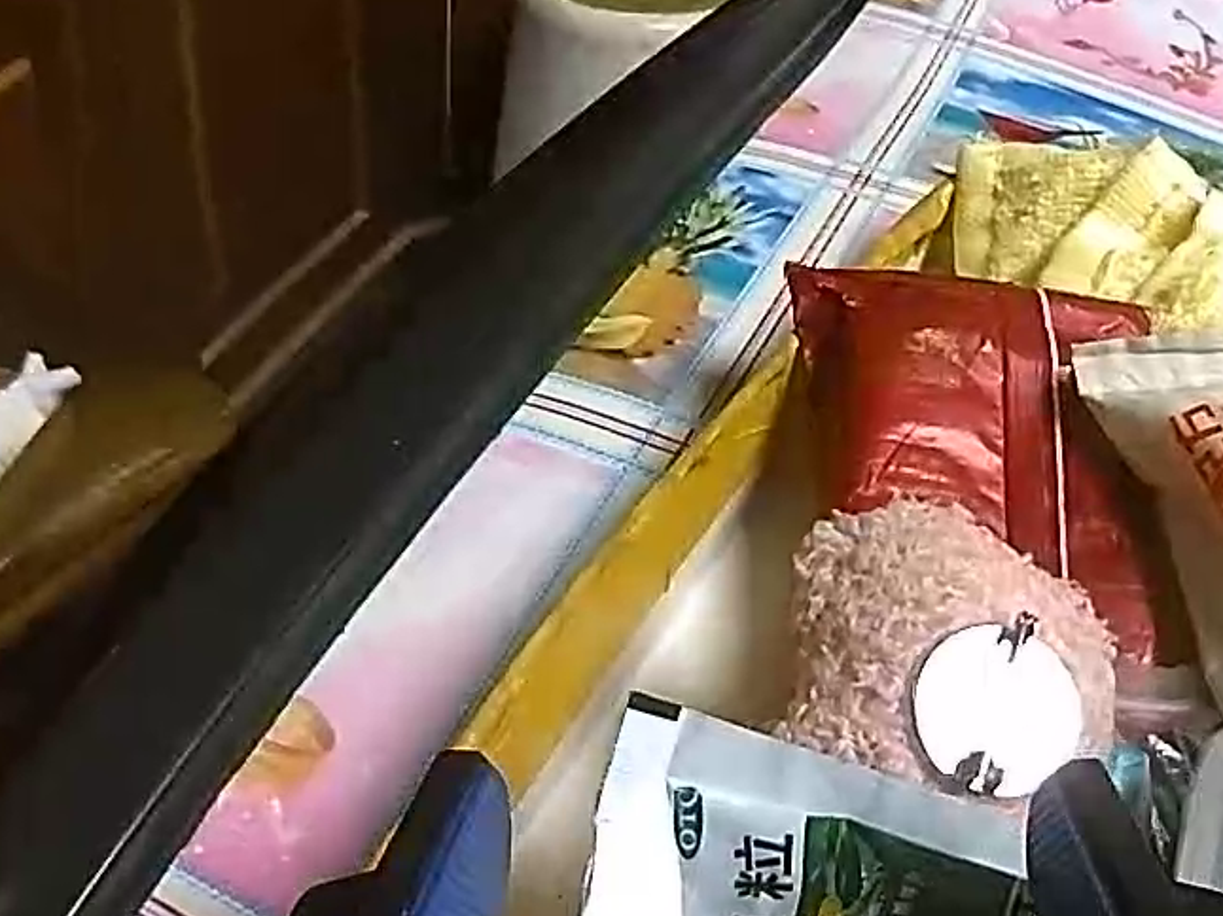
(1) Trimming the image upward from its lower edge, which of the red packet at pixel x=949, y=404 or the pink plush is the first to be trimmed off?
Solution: The pink plush
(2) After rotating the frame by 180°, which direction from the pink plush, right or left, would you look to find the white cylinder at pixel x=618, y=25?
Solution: Right
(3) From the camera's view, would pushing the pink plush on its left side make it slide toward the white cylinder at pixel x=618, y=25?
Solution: No
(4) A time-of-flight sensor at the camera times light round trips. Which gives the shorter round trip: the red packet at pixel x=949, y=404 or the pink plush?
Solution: The pink plush
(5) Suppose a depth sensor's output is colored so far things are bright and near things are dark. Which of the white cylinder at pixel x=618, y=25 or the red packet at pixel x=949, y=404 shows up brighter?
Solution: The white cylinder
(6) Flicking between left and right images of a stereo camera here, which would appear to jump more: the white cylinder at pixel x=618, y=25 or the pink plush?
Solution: The pink plush
